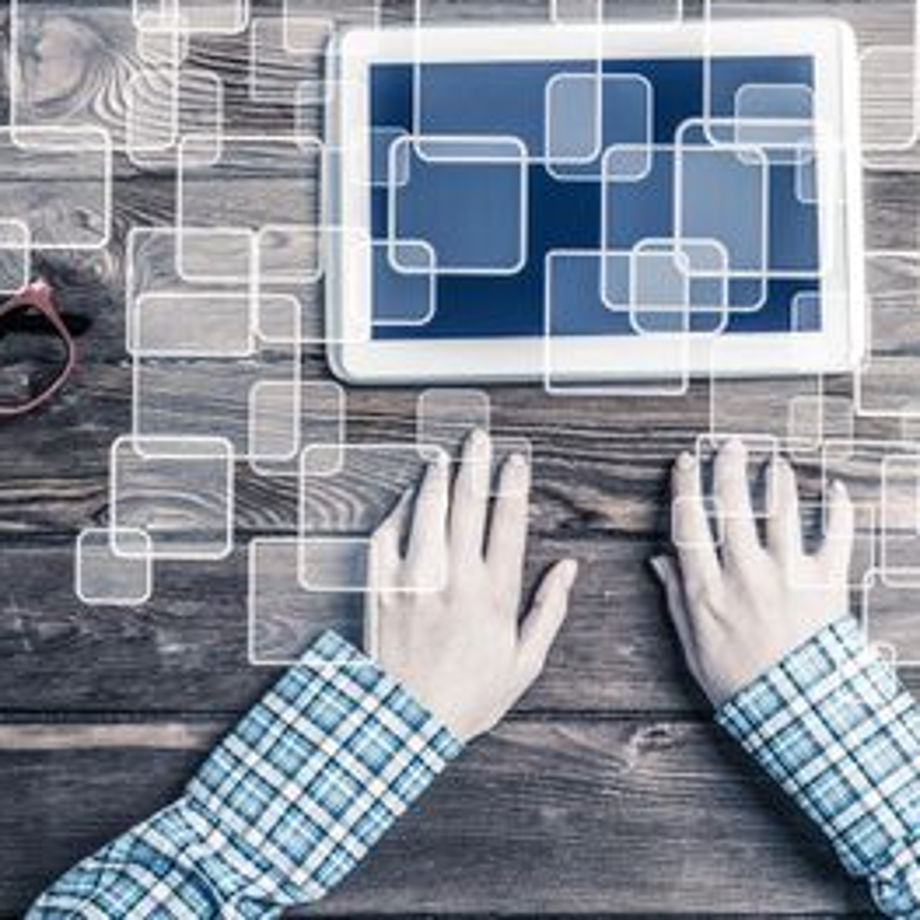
Prompt: Distance of the white tablet from the lens? No need to be exact.
Response: ~129 centimeters

Prompt: distance camera the spot at pixel (578, 57)
No need to be exact.
Response: ~131 centimeters

Prompt: Tell me the distance from the viewpoint to the spot at pixel (872, 386). No need to be exact.
Response: ~133 centimeters

Prompt: Estimate how far from the lens the spot at pixel (232, 683) is. No need to be exact.
Response: ~134 centimeters

